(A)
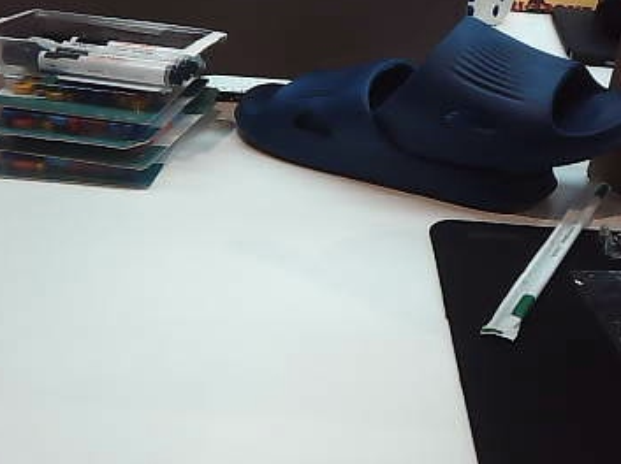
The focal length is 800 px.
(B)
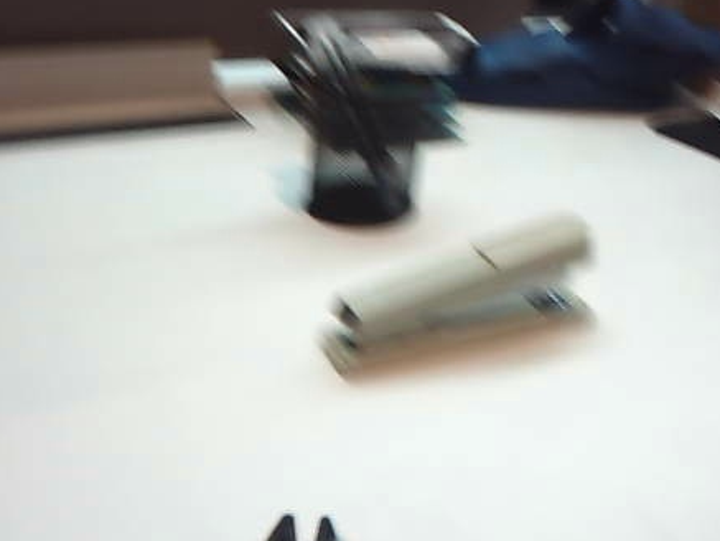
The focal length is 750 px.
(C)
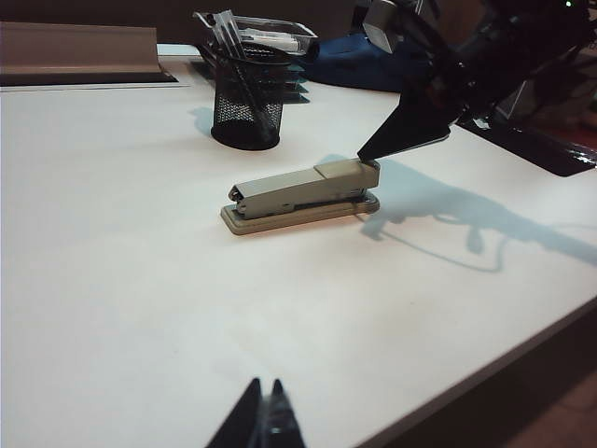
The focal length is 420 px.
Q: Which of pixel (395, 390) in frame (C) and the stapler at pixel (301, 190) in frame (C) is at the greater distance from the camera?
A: stapler at pixel (301, 190) in frame (C)
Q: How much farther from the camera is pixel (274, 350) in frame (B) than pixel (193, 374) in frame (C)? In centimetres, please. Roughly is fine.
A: 15
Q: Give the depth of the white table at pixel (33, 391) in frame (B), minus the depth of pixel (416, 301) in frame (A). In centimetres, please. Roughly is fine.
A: -10
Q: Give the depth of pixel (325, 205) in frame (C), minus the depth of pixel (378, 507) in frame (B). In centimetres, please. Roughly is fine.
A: 10
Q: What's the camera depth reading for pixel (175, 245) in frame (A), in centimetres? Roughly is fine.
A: 50
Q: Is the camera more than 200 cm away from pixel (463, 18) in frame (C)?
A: no
